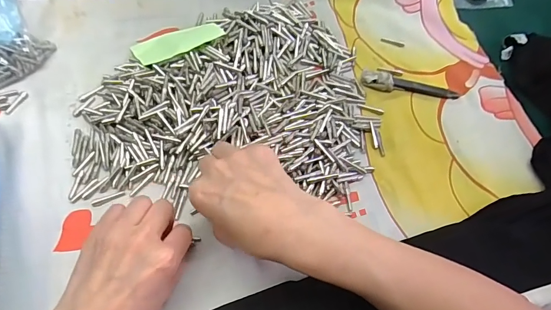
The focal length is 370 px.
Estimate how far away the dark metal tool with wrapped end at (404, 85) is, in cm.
40.0
